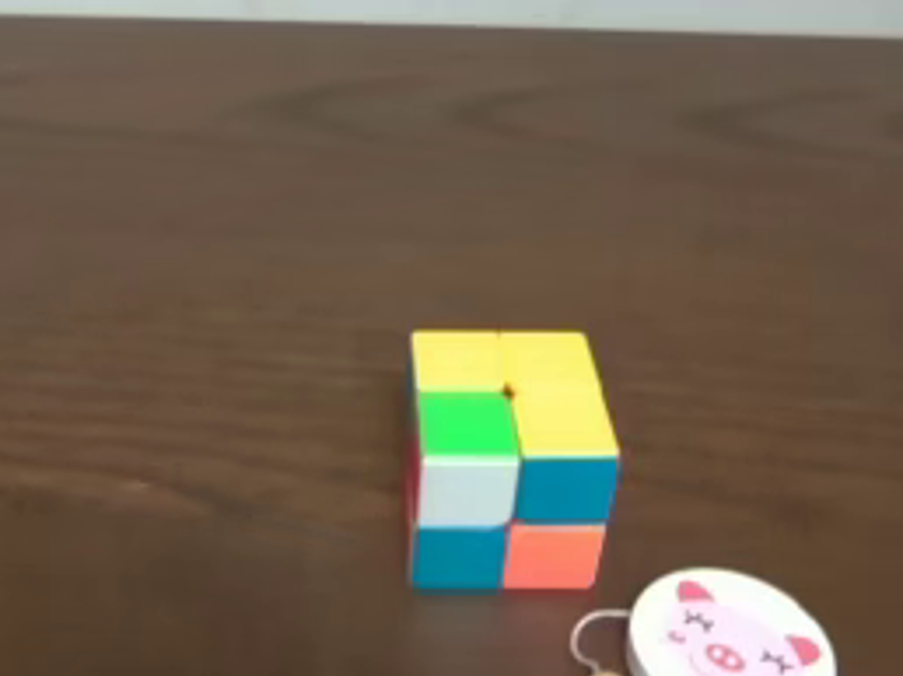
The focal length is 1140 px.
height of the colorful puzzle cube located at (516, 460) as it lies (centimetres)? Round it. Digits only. 5
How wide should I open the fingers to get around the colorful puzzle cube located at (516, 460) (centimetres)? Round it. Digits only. 5
